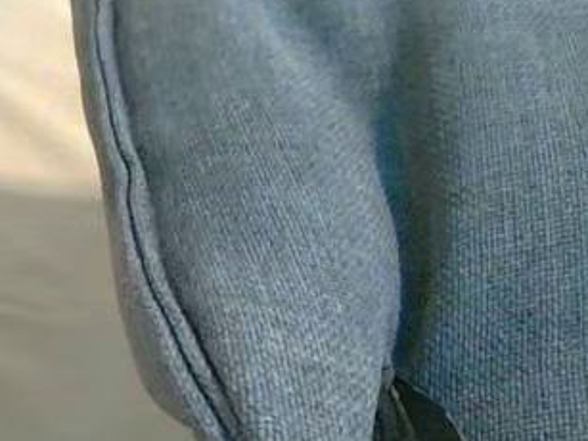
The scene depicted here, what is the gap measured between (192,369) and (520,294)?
2.02 inches

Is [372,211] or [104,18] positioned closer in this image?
[372,211]

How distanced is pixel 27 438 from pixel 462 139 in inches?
10.61

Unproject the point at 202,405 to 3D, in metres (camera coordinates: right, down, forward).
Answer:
(-0.009, 0.018, 0.077)

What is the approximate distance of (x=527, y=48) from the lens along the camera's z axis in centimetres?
13.4

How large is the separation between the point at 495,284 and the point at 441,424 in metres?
0.03

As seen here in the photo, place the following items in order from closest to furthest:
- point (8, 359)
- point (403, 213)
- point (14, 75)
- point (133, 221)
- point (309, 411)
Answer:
point (309, 411)
point (133, 221)
point (403, 213)
point (8, 359)
point (14, 75)

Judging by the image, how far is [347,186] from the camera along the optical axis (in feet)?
0.35

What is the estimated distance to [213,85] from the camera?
116 millimetres

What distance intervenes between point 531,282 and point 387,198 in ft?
0.08

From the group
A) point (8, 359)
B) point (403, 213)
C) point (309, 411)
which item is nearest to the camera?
point (309, 411)

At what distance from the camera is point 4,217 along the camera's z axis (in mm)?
425

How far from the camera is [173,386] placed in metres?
0.08

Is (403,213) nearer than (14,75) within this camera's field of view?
Yes

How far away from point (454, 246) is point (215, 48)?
4.7cm

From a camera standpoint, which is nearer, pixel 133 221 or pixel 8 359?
pixel 133 221

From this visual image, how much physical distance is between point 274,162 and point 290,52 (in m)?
0.03

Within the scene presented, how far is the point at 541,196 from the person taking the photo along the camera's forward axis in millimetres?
117

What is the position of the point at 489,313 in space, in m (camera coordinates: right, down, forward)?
(0.026, 0.013, 0.109)

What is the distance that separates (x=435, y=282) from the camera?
0.11 m

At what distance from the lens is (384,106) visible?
0.13 m

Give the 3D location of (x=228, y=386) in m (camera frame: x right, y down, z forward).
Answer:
(-0.007, 0.016, 0.076)

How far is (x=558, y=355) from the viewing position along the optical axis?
105mm
